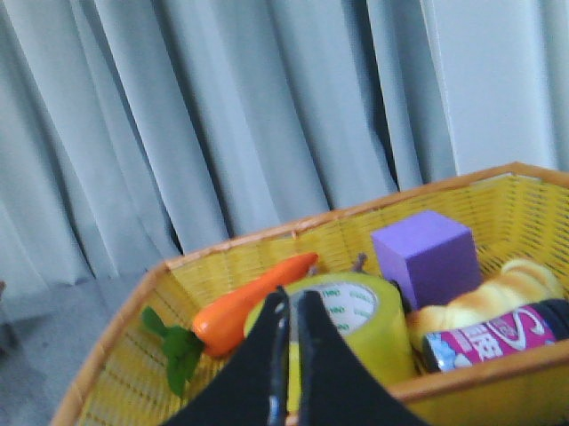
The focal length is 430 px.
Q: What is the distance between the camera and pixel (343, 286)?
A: Looks like 0.337 m.
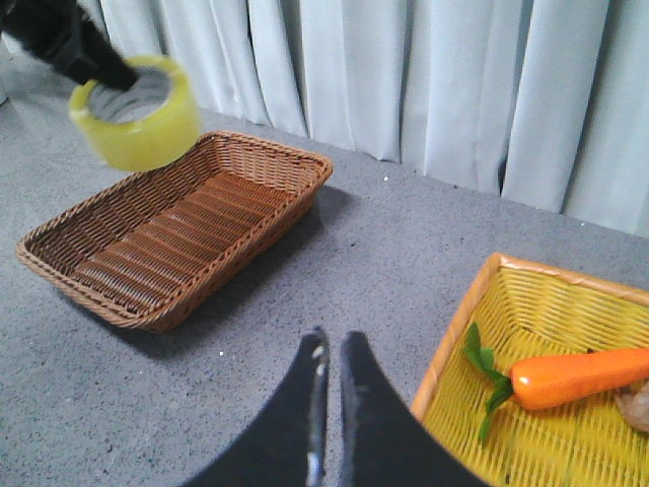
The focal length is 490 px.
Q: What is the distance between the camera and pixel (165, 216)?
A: Looks like 0.677 m.
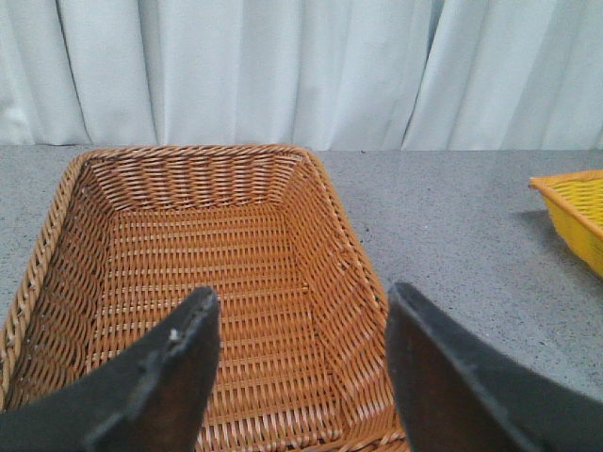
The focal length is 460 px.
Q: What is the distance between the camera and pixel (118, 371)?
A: Looks like 0.072 m.
